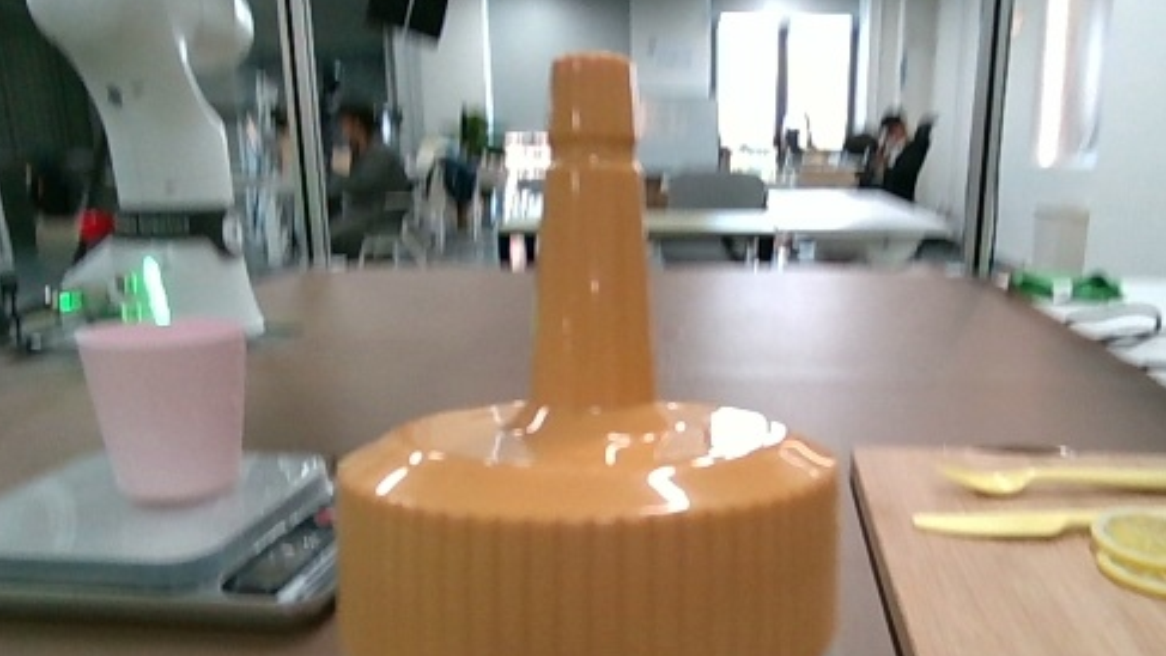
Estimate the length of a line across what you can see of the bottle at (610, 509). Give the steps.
Actual size ~ 4.8 cm
Endpoints: (338, 509), (836, 509)
Apparent size = 836 - 338 = 498 px
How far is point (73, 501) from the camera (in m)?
0.468
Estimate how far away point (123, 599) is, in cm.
40.8
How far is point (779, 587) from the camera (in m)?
0.084
